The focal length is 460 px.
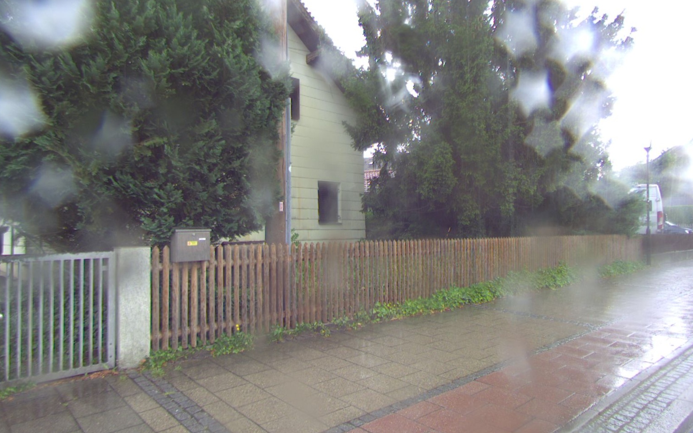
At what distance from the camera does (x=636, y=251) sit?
47.0ft

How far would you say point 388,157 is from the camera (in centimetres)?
1065

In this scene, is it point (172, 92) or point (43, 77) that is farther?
point (172, 92)

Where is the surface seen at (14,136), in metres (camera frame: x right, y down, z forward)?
(-2.83, -0.66, 3.77)

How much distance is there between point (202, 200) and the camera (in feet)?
15.7

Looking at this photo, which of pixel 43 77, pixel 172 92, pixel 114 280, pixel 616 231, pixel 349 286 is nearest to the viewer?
pixel 43 77

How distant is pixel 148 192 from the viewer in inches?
177

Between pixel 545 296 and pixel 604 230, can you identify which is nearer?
pixel 545 296

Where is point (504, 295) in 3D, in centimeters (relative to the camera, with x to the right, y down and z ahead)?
(285, 138, 838)

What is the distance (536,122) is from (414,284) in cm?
473

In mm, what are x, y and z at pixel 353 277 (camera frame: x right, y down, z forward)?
(84, 785, 6106)

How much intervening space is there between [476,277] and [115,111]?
6.35 m

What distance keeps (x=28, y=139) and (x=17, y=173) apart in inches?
20.0

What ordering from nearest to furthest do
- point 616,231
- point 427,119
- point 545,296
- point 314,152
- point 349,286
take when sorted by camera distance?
point 349,286, point 545,296, point 427,119, point 314,152, point 616,231

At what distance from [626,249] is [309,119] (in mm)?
9888

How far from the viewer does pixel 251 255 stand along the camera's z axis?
5.06 metres

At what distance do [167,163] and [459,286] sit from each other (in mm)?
5183

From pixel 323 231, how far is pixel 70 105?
8803 millimetres

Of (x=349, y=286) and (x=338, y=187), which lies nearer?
(x=349, y=286)

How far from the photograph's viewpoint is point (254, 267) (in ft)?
16.6

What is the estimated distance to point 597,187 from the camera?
1299 cm

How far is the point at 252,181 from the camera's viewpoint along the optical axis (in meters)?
5.21

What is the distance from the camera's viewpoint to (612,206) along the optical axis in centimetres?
1378
